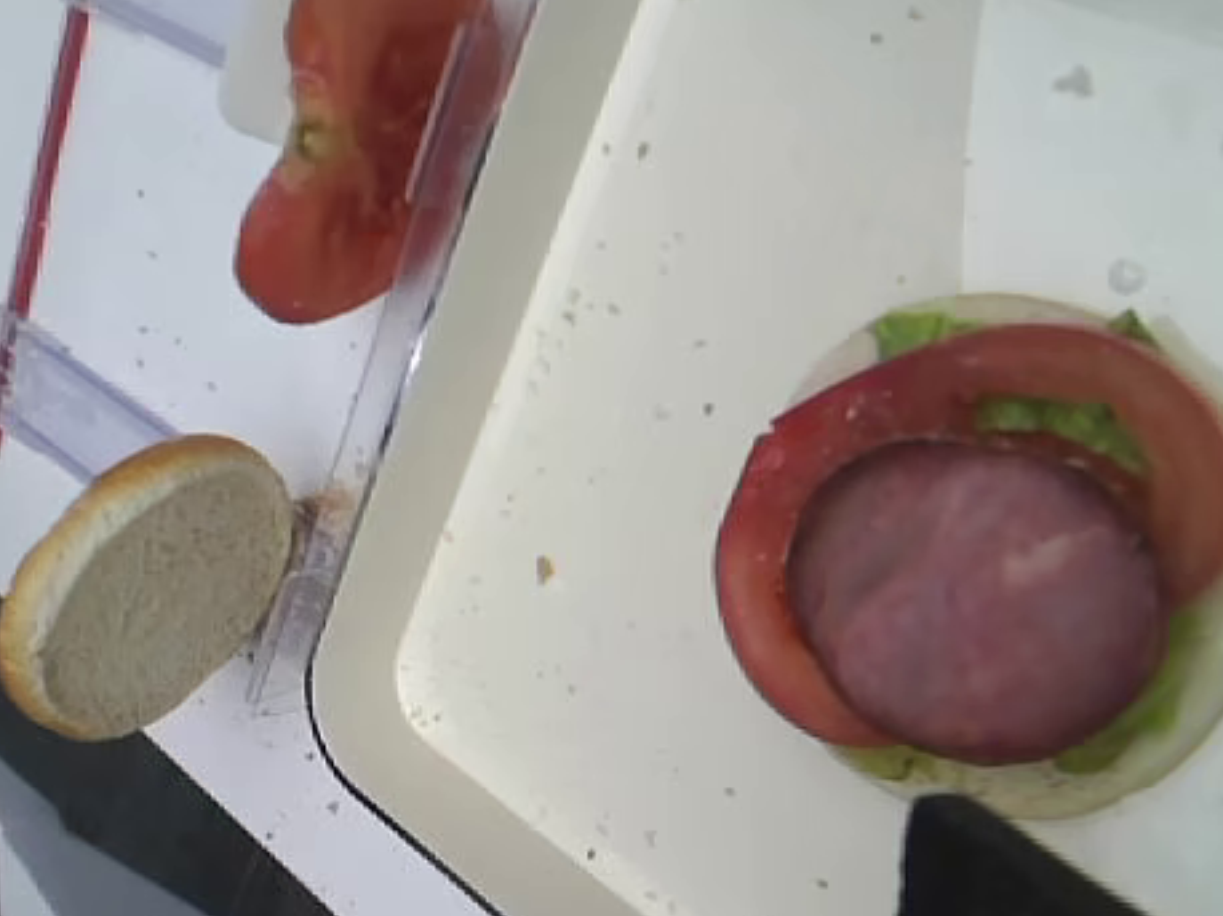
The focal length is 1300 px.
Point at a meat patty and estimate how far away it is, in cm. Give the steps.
Pixel: (973, 588)
Opposite edges: (975, 447), (975, 762)
Span in the image = 762 − 447 = 315 px
Physical span ≈ 5.3 cm
Depth = focal length × physical span ÷ span in the image = 1300 × 5.3 ÷ 315 = 21.9 cm
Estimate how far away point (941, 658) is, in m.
0.222
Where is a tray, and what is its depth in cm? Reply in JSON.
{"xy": [837, 132], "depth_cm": 26.0}
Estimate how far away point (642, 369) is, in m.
0.294
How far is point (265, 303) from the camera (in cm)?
29.7
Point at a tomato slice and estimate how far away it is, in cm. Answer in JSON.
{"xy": [914, 399], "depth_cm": 23.2}
